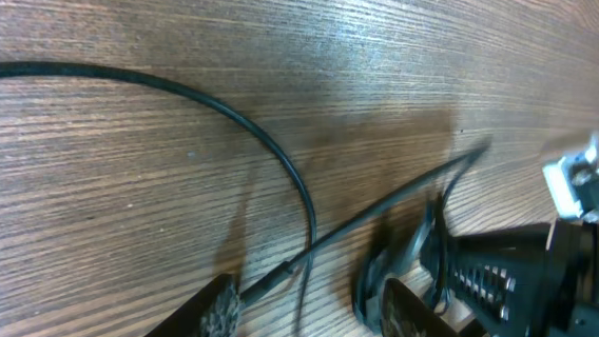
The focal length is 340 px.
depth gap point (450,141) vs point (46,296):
11.3 centimetres
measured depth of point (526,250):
19.2 centimetres
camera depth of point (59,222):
10.3 centimetres
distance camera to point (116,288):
12.1 centimetres
